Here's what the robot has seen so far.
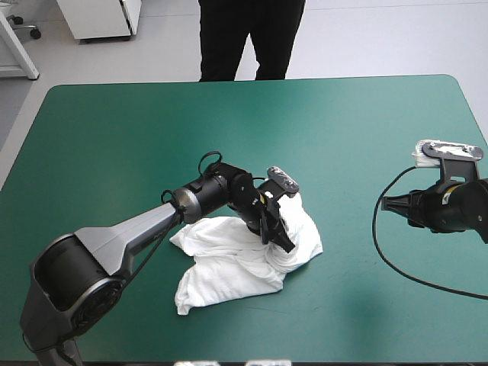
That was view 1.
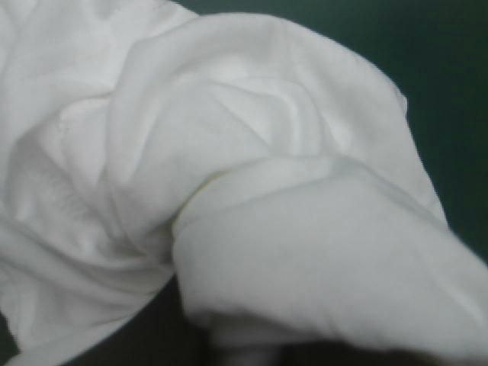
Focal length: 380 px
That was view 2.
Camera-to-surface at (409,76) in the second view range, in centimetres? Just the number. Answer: 17.4
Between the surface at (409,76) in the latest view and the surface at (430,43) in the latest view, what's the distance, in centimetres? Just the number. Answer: 1.9
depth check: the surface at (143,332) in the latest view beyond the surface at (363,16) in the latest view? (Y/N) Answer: N
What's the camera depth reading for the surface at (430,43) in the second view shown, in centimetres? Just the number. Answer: 17.6
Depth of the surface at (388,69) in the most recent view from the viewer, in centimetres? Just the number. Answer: 17.2
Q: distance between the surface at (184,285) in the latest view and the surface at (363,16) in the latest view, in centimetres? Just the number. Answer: 14.2
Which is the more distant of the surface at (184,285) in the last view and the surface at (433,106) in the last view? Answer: surface at (433,106) in the last view
